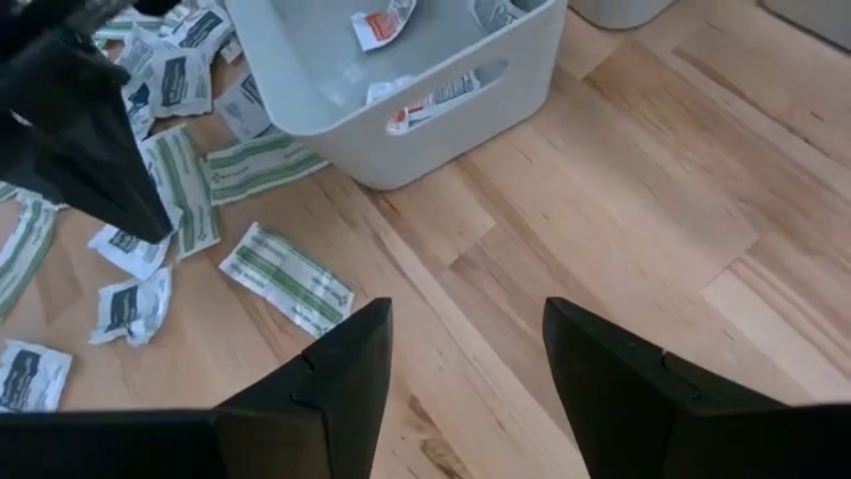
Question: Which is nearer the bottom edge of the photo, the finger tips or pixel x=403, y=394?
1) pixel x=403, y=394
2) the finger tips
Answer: 1

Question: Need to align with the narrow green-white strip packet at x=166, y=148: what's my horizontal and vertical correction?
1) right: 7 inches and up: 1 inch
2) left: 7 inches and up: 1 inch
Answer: 2

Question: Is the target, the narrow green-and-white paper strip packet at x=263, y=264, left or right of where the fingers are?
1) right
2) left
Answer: 2

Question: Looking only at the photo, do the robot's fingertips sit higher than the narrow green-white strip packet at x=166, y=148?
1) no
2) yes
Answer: 1

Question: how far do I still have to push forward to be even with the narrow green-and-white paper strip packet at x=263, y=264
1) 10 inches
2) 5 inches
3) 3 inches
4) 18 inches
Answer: 2

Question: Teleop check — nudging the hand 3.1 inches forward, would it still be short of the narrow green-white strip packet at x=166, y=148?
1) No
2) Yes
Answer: 2

